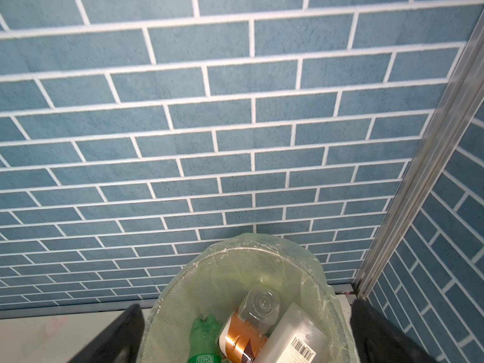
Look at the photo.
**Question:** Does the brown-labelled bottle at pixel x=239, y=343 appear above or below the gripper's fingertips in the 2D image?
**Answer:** Below.

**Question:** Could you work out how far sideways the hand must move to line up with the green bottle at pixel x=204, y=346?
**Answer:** Left: 6.4 centimeters.

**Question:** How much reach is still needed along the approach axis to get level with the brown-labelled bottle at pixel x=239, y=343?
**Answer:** Around 12.6 centimeters.

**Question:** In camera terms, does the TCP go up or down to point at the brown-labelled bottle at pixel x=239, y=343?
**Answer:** Down.

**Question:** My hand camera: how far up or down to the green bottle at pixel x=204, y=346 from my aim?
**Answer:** Down: 27.6 centimeters.

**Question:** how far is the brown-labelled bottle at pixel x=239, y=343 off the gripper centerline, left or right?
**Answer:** Left: 0.5 centimeters.

